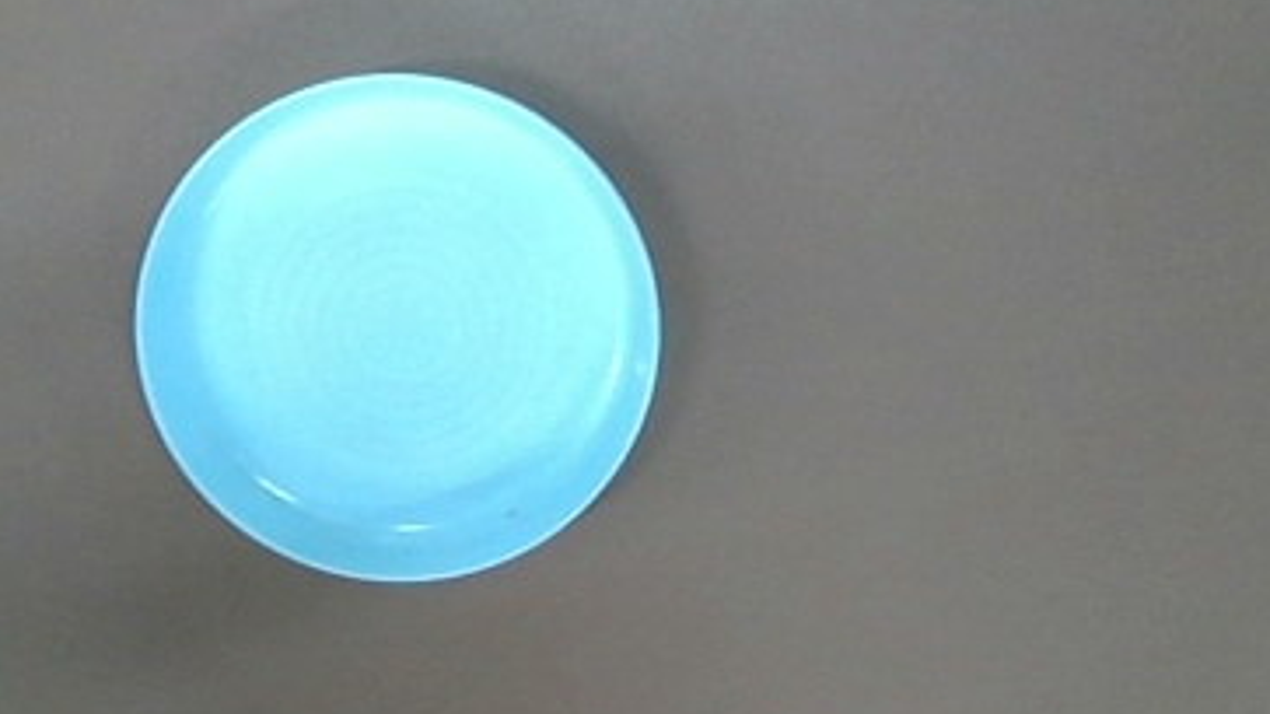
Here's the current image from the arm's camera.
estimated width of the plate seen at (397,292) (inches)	7
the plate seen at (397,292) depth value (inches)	19
